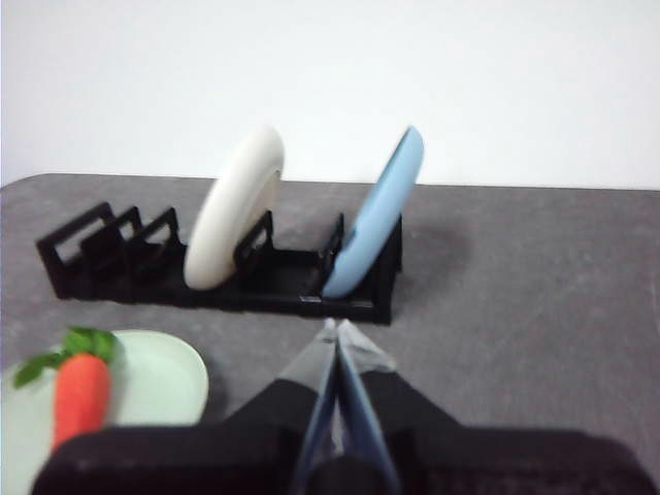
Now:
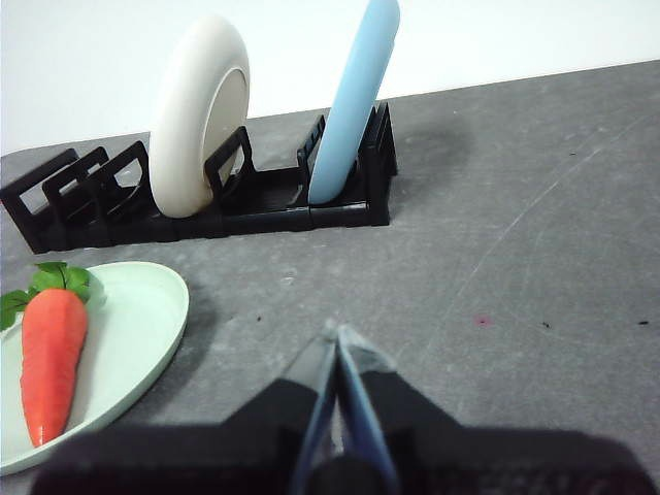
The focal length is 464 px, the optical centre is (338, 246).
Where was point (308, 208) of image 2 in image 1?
[321, 300]
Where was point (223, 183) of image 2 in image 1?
[245, 259]
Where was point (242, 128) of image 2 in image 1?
[268, 212]
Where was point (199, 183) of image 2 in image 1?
[227, 264]
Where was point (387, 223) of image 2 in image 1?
[388, 323]
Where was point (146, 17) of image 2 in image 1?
[189, 79]
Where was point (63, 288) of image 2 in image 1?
[92, 352]
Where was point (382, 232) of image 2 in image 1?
[383, 332]
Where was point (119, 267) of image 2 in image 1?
[142, 336]
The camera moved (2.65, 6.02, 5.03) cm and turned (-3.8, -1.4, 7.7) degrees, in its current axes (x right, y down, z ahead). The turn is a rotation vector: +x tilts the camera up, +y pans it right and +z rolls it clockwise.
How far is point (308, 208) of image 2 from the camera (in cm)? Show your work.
Match in image 1: (321, 300)
Lens distortion: small
Corrected for the turn = (321, 300) rotated by (3.8, 1.4, -7.7) degrees = (338, 270)
Disparity in y = 270 - 208 = 62 px
Pixels from centre = 270 - 246 = 24 px
Depth = (focal length * move down - pixels from centre * move ahead) / disparity = (464 * 6.02 - 24 * 5.03) / 62 = (2793.28 - 120.72) / 62 = 2672.56 / 62 = 43.1 cm
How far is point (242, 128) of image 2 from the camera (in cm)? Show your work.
Match in image 1: (268, 212)
Lens distortion: small
Corrected for the turn = (268, 212) rotated by (3.8, 1.4, -7.7) degrees = (273, 190)
Disparity in y = 190 - 128 = 62 px
Pixels from centre = 190 - 246 = -56 px
Depth = (focal length * move down - pixels from centre * move ahead) / disparity = (464 * 6.02 - (-56) * 5.03) / 62 = (2793.28 - (-281.68)) / 62 = 3074.96 / 62 = 49.6 cm
